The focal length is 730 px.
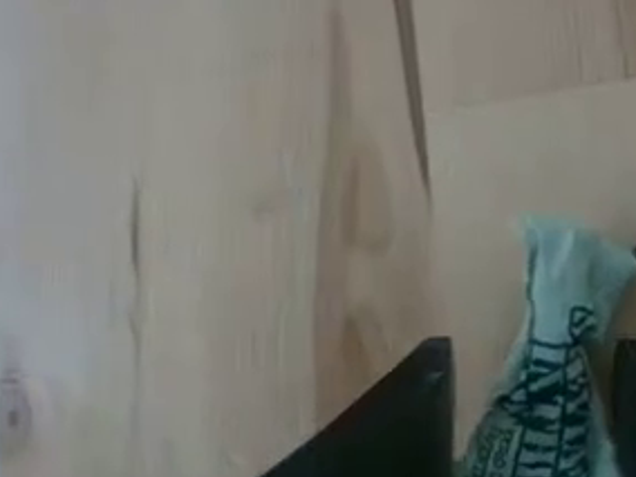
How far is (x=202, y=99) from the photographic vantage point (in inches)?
5.41

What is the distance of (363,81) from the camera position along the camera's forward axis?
0.125 meters

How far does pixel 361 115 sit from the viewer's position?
4.89 inches

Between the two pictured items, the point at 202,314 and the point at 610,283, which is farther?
the point at 202,314

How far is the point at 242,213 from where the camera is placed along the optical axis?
0.432ft

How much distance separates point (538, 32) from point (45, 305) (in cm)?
10.2

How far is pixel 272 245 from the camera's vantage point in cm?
12.9

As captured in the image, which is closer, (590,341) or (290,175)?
(590,341)

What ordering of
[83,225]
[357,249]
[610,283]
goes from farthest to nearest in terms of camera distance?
[83,225] > [357,249] > [610,283]

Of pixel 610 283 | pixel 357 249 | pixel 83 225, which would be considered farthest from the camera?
pixel 83 225

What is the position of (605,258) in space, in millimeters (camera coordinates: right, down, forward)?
(42, 3, 100)

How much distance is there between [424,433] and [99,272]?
85 mm

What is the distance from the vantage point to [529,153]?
0.112 m

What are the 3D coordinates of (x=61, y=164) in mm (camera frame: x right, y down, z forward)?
(-47, -14, 148)

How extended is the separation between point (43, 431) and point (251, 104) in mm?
70

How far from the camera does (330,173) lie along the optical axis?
126 mm

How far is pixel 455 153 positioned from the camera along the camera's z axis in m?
0.117

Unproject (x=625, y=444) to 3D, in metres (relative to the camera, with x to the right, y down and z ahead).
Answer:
(0.042, 0.028, 0.092)

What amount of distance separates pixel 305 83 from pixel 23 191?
60mm

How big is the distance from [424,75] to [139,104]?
0.178 ft

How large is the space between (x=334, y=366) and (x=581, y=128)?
5.5 centimetres

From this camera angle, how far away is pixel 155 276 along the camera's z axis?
0.451 ft

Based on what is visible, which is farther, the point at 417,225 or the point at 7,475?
the point at 7,475
